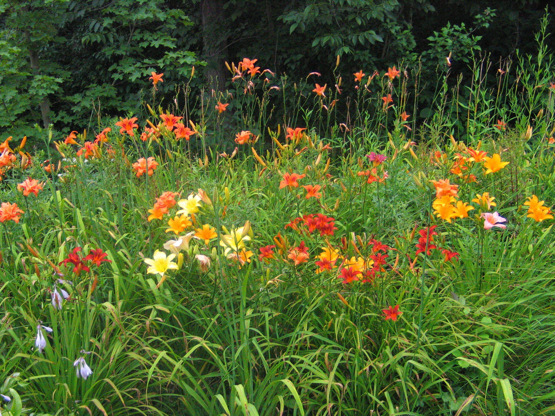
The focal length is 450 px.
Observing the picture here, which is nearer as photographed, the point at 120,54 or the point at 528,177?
the point at 528,177

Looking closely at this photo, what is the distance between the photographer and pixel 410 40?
16.9 feet

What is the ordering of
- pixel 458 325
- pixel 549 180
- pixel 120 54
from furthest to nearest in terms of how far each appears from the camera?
pixel 120 54
pixel 549 180
pixel 458 325

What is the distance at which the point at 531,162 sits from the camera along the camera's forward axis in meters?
2.87

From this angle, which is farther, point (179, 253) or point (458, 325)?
point (458, 325)

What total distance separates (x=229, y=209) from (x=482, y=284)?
3.95ft

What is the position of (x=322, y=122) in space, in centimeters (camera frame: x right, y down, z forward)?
(66, -125, 660)

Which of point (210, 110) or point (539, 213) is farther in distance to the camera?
point (210, 110)

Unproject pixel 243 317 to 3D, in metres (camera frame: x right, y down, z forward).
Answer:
(-0.10, 0.34, 1.40)

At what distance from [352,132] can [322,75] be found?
2568 millimetres

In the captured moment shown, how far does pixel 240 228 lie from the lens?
1479 millimetres

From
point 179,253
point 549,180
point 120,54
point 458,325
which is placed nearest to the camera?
point 179,253

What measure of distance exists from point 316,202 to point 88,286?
121cm

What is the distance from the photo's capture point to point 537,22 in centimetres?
607

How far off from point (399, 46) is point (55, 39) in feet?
13.0

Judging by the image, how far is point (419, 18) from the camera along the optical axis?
6637 millimetres

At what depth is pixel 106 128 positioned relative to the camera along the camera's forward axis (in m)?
2.53

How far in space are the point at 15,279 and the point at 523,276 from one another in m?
2.22

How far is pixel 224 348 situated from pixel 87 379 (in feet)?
1.61

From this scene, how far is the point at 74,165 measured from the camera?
2.23 meters

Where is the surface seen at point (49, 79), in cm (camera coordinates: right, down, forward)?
(-243, -136, 480)

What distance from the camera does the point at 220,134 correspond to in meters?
3.22

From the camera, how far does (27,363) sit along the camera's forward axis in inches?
68.6
